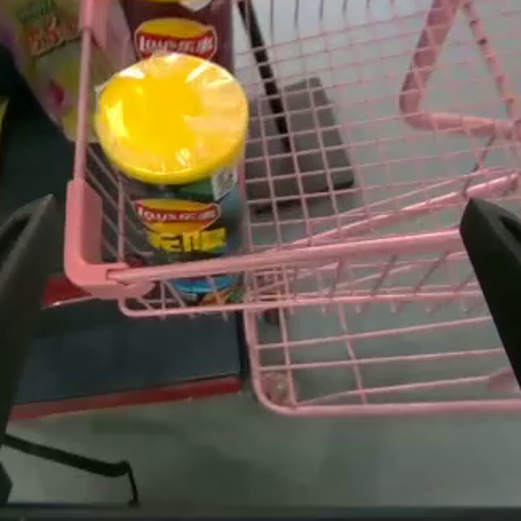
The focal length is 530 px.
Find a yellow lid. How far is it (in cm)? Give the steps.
Location: (172, 114)
Opposite edges: (95, 118), (247, 118)
Apparent size = 247 - 95 = 152 px
Physical size ≈ 6.8 cm
Depth = focal length · physical size / apparent size = 530 · 6.8 / 152 = 23.7 cm
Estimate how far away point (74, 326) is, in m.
1.012
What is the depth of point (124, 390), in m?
0.938
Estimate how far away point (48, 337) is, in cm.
102.3
